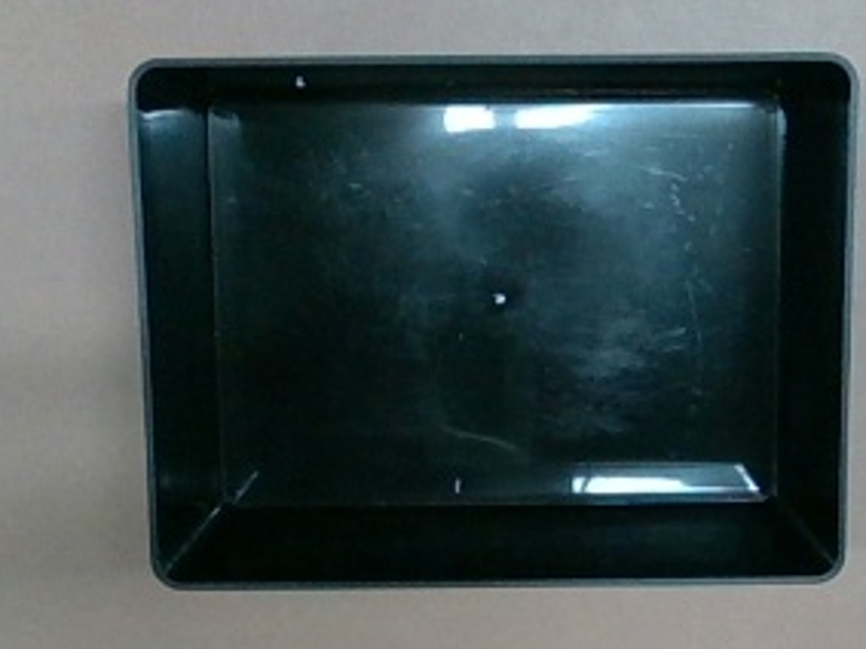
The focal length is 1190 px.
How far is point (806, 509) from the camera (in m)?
0.608
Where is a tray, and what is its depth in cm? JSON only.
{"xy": [491, 322], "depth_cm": 63.6}
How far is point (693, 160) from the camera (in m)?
0.623
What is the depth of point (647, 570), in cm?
56.9
